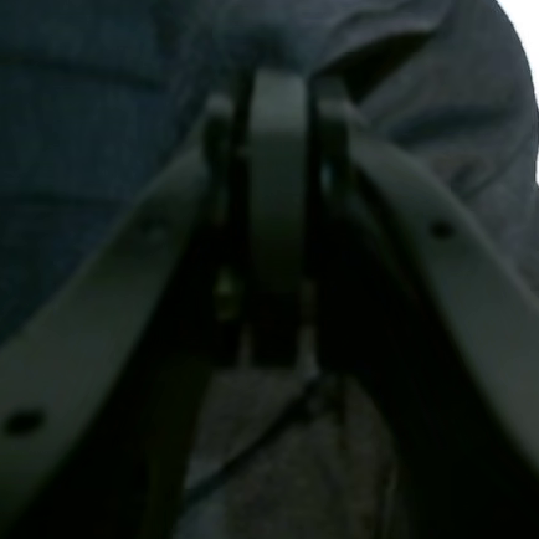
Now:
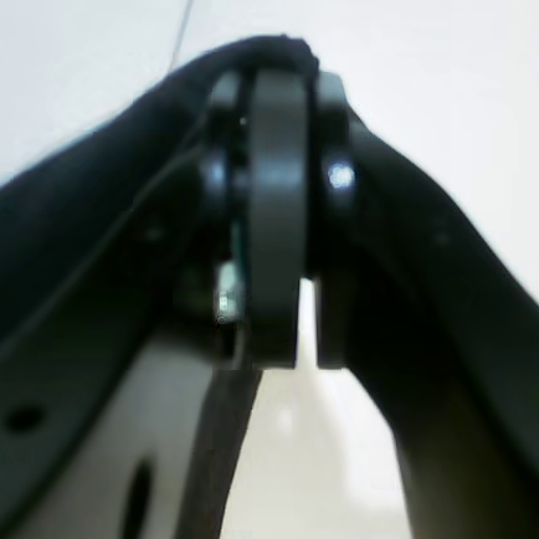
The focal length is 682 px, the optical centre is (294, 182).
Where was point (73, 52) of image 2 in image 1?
out of view
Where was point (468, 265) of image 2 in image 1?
on the gripper
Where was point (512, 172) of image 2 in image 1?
out of view
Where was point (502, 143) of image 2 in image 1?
out of view
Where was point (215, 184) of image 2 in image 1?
on the gripper
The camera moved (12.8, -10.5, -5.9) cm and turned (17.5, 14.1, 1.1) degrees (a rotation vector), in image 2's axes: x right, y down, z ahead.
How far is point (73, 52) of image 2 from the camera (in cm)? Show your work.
In image 1: out of view, so can't triangulate
Estimated depth ≈ 30.1 cm
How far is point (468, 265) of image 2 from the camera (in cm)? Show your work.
In image 1: it moves with the camera, so can't triangulate
Estimated depth ≈ 7.8 cm
